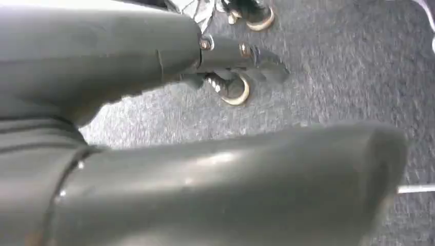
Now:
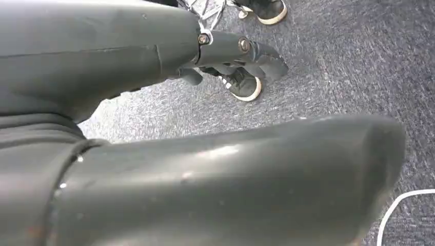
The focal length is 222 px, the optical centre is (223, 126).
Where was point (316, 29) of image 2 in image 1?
[301, 36]
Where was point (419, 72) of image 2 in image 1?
[395, 78]
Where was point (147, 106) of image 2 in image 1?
[138, 109]
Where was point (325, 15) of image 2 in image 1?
[310, 22]
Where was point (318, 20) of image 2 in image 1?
[304, 27]
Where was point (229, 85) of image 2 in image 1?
[218, 89]
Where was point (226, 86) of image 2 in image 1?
[216, 90]
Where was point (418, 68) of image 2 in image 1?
[394, 75]
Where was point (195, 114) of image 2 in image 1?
[185, 117]
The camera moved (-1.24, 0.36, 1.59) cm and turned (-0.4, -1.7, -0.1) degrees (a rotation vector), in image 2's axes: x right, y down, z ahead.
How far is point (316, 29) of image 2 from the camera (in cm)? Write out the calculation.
Same point in image 1: (301, 36)
Lens distortion: small
Without the rotation = (301, 36) rotated by (0.4, 1.7, 0.1) degrees = (309, 33)
Shift in x = 309 - 316 = -7 px, too small to triangulate
Estimated depth ≈ 58.6 cm
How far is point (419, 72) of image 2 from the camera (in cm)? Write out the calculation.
Same point in image 1: (395, 78)
Lens distortion: small
Without the rotation = (395, 78) rotated by (0.4, 1.7, 0.1) degrees = (406, 76)
Shift in x = 406 - 419 = -13 px
Pixels from centre = 406 - 223 = 183 px
Depth = (focal length · move right - pixels from centre · move ahead) / shift = (222 · (-1.24) - 183 · 1.59) / (-13) = (-275.28 - 290.97) / (-13) = -566.25 / (-13) = 43.6 cm
